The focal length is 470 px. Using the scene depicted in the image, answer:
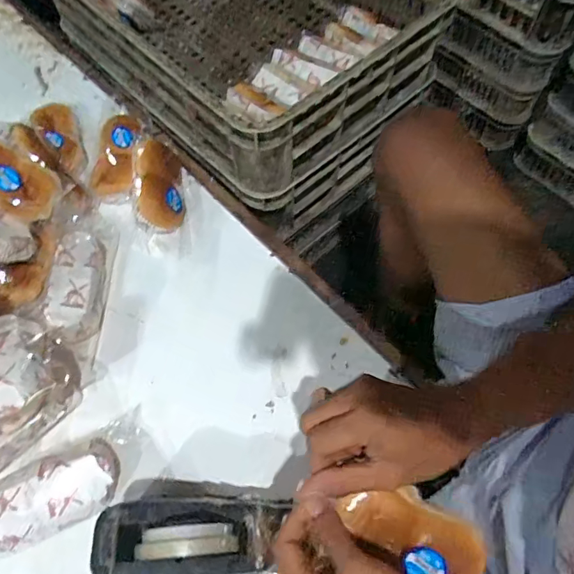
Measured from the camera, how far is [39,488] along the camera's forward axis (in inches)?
19.83

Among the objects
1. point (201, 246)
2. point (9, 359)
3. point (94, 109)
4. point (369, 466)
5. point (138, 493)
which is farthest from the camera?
point (94, 109)

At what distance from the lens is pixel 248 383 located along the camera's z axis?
1.968ft

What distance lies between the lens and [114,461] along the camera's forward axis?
1.784 feet

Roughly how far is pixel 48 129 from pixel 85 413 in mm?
442

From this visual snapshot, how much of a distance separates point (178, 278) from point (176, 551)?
350 millimetres

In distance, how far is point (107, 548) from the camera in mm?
432

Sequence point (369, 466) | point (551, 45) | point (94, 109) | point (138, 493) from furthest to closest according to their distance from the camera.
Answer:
1. point (551, 45)
2. point (94, 109)
3. point (138, 493)
4. point (369, 466)

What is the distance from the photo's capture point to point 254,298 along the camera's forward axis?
0.649 metres

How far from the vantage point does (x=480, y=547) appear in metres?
0.376

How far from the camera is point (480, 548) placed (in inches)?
14.79

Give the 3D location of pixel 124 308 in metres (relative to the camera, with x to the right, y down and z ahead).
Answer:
(-0.221, 0.029, 0.643)

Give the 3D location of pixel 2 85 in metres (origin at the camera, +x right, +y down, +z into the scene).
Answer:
(-0.512, -0.362, 0.853)

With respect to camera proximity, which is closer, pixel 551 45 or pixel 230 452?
pixel 230 452

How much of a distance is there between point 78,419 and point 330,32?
2.163 feet

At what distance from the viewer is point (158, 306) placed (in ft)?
2.118

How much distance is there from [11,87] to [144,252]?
1.499 feet

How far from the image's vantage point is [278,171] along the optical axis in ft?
2.192

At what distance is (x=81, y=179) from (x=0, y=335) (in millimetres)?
278

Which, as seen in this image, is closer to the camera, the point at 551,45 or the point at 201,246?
the point at 201,246

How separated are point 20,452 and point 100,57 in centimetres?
63.3

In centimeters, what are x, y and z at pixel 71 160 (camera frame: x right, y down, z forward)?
(-32.9, -19.2, 72.2)

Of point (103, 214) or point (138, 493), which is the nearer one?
point (138, 493)
